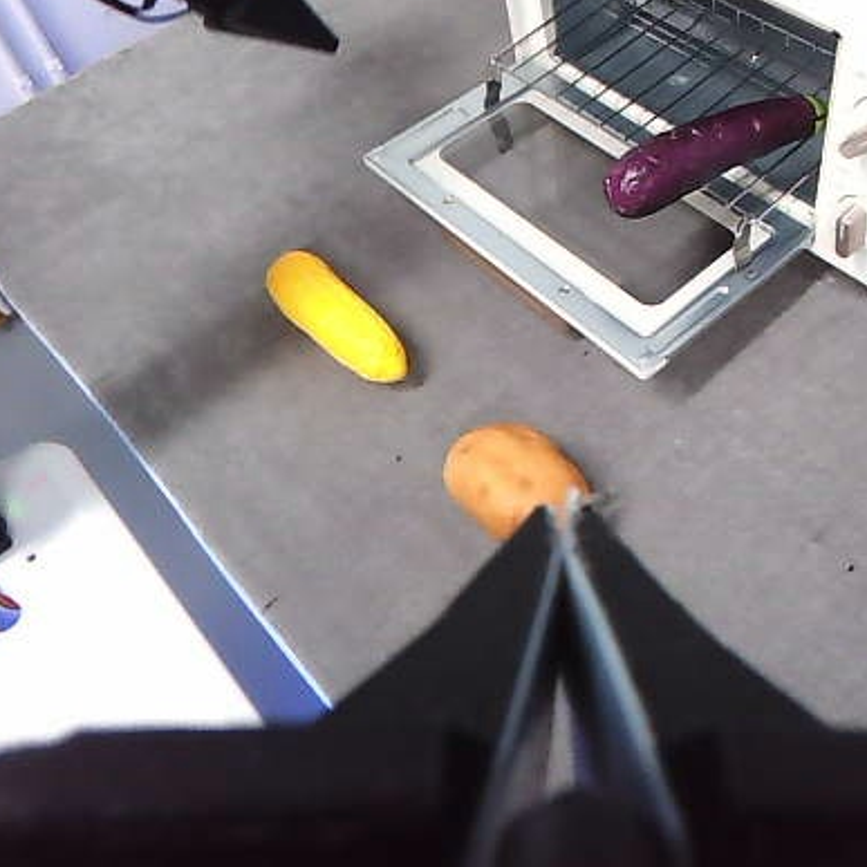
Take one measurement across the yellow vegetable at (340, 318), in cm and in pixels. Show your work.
Real span: about 3.8 cm
Edge pixels: (319, 341), (359, 299)
Span in the image = sqrt((359 - 319)^2 + (341 - 299)^2) = 58 px
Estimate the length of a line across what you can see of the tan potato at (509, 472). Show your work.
Real span: about 6.5 cm
Edge pixels: (457, 502), (557, 446)
Span in the image = sqrt((557 - 457)^2 + (502 - 446)^2) = 115 px
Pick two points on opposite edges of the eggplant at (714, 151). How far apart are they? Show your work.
Real span: about 3.4 cm
Edge pixels: (699, 120), (723, 170)
Span in the image = sqrt((723 - 699)^2 + (170 - 120)^2) = 55 px
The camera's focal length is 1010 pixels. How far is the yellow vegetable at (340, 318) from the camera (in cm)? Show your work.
Depth = focal length * real span / span in the image = 1010 * 3.8 / 58 = 66.2 cm
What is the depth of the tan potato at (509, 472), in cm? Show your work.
Depth = focal length * real span / span in the image = 1010 * 6.5 / 115 = 57.1 cm
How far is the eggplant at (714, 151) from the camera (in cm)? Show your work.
Depth = focal length * real span / span in the image = 1010 * 3.4 / 55 = 62.4 cm
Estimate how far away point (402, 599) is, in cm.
57.8
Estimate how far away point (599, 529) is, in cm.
12.2
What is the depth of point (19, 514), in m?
0.632
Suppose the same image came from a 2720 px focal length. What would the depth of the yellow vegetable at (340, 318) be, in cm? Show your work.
Depth = focal length * real span / span in the image = 2720 * 3.8 / 58 = 178.2 cm
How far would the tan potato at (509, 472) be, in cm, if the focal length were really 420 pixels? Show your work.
Depth = focal length * real span / span in the image = 420 * 6.5 / 115 = 23.7 cm
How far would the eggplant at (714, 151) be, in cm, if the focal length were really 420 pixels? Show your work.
Depth = focal length * real span / span in the image = 420 * 3.4 / 55 = 26.0 cm
